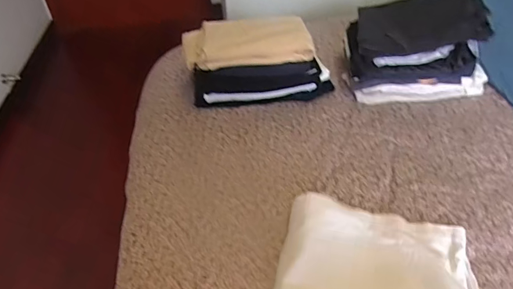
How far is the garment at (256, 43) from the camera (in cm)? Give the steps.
Edges: (182, 47), (311, 35)
Real size ≈ 28.7 cm
Apparent size = √((311 − 182)² + (47 − 35)²) = 130 px
Focal length ≈ 410 px
Distance from the camera = focal length × real size ÷ apparent size = 410 × 28.7 ÷ 130 = 90.5 cm
